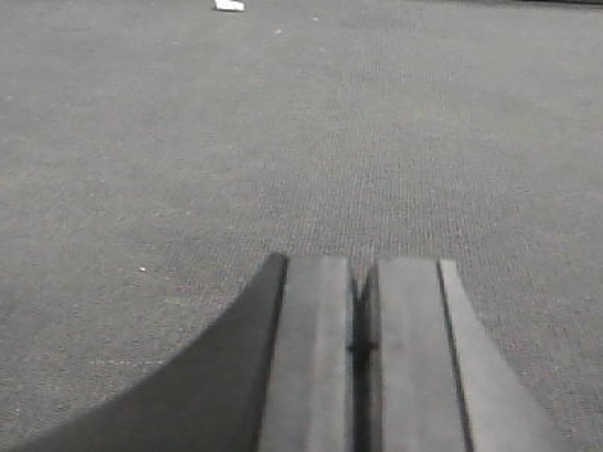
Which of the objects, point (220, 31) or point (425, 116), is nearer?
point (425, 116)

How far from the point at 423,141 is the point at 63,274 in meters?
0.27

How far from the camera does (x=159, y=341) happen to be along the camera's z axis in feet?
1.08

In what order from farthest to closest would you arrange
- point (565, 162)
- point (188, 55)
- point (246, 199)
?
point (188, 55)
point (565, 162)
point (246, 199)

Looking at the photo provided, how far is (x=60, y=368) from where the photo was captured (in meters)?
0.32

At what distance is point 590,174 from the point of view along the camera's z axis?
49.1 cm

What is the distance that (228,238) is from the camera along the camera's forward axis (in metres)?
0.41

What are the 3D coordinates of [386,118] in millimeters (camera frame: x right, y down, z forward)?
(65, -82, 565)

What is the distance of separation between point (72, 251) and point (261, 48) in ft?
1.24

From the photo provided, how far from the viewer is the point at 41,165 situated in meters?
0.48

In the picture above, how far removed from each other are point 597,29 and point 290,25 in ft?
1.13

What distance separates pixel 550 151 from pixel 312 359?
46.6cm

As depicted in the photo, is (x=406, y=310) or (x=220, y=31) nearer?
(x=406, y=310)

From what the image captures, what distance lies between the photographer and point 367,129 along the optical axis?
54.6 cm

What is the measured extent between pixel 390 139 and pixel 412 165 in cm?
4.3

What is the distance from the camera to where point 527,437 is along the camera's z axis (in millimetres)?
80

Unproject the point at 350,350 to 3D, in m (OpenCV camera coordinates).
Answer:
(0.006, 0.015, 0.095)

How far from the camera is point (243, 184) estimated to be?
0.46m

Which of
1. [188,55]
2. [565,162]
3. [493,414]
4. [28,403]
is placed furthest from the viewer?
[188,55]

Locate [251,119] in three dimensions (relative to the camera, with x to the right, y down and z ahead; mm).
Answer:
(-37, -78, 554)

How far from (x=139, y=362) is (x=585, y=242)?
24.6 cm

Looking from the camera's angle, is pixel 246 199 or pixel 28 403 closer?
pixel 28 403

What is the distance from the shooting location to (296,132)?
53.5cm
